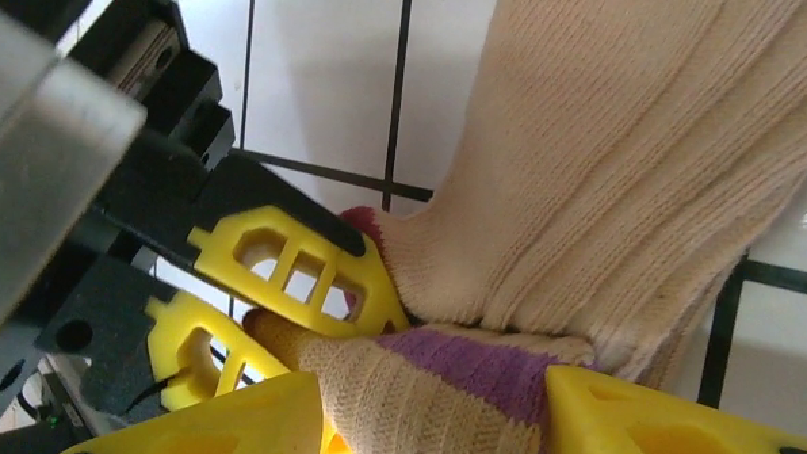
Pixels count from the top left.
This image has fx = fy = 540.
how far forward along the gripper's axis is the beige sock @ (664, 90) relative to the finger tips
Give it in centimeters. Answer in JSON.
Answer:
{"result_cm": 2.6}
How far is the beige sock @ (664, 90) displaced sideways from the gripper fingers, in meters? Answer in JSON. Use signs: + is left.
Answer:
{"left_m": -0.042}
